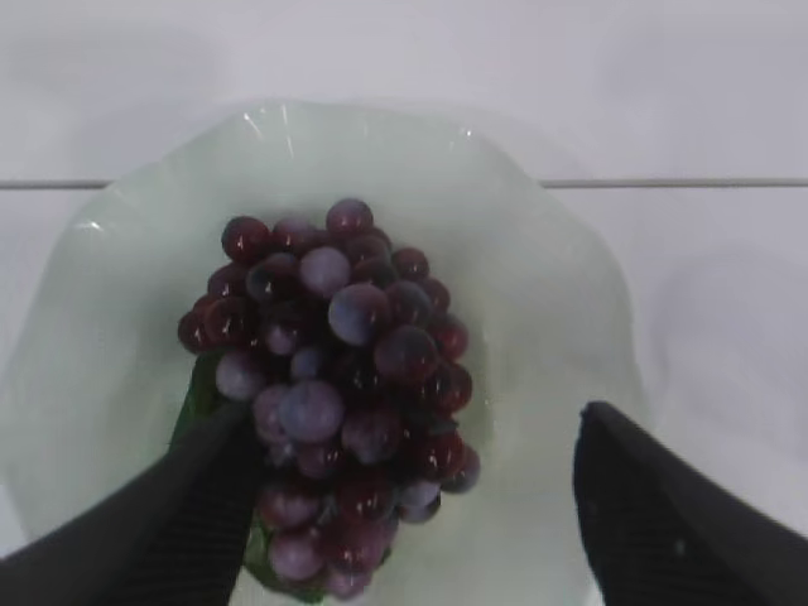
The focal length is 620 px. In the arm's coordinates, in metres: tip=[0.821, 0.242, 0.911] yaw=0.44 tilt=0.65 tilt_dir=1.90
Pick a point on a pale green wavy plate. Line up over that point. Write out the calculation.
Pale green wavy plate: pixel (530, 253)
Spot straight below the gripper: (394, 450)
Error right in the image ~ 0.055 m
Error up in the image ~ 0.076 m
Image right, in the arm's axes = (cos(yaw), sin(yaw)) = (cos(0.44), sin(0.44)) = (0.905, 0.426)
Image up, in the arm's axes = (-sin(yaw), cos(yaw)) = (-0.426, 0.905)
Move = error right * image right + error up * image up = 0.055 * (0.905, 0.426) + 0.076 * (-0.426, 0.905) = (0.017, 0.092) m
Goal = tip + move = (0.821, 0.242) + (0.017, 0.092) = (0.838, 0.334) m
Length of the move = sqrt(0.017**2 + 0.092**2) = 0.094 m
Lined up before the move (within 0.02 m)? 0.094 >= 0.02, so no
